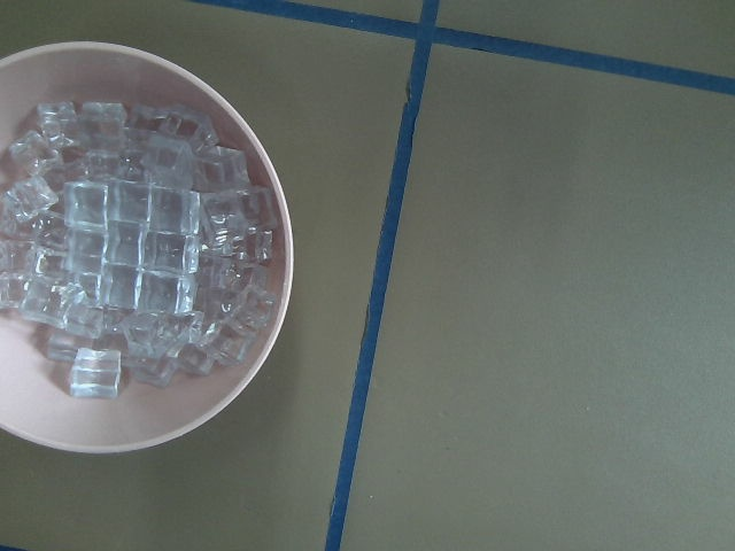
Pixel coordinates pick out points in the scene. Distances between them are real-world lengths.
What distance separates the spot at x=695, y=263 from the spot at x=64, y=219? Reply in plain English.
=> The distance from the spot at x=695, y=263 to the spot at x=64, y=219 is 15.3 inches.
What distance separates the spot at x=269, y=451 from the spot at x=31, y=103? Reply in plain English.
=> The distance from the spot at x=269, y=451 to the spot at x=31, y=103 is 10.0 inches.
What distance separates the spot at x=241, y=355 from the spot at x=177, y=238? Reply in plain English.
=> The distance from the spot at x=241, y=355 to the spot at x=177, y=238 is 2.9 inches.
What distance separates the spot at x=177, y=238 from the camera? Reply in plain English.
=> Looking through the camera, the spot at x=177, y=238 is about 11.6 inches away.
